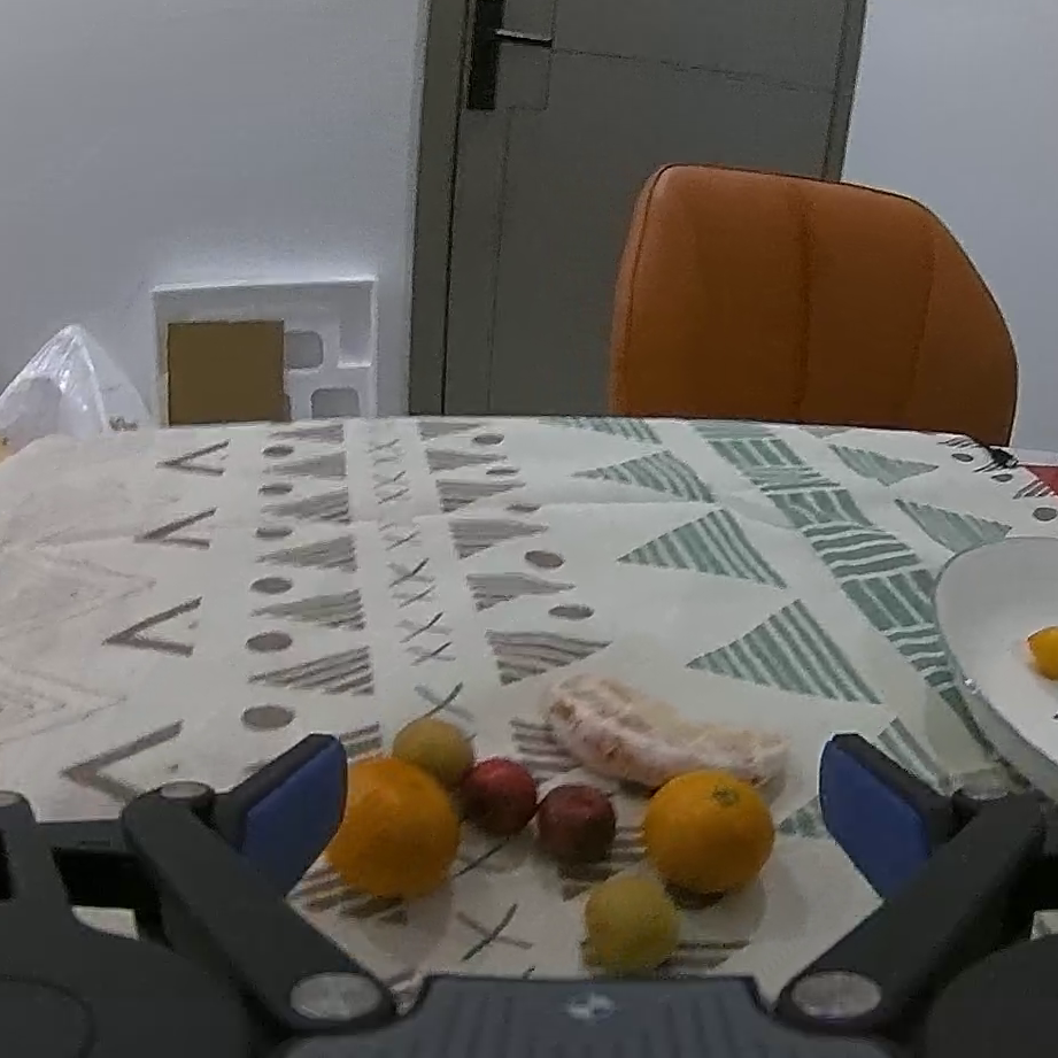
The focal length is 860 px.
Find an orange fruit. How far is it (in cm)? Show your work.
Location: (708, 831)
Endpoints: (642, 832), (773, 832)
Span in the image = 773 - 642 = 131 px
Real span: about 3.8 cm
Depth = focal length * real span / span in the image = 860 * 3.8 / 131 = 24.9 cm
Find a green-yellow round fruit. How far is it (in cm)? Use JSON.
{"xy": [631, 919], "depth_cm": 21.1}
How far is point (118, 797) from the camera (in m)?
0.237
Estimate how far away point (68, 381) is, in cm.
133.2
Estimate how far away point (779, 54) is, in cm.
151.4
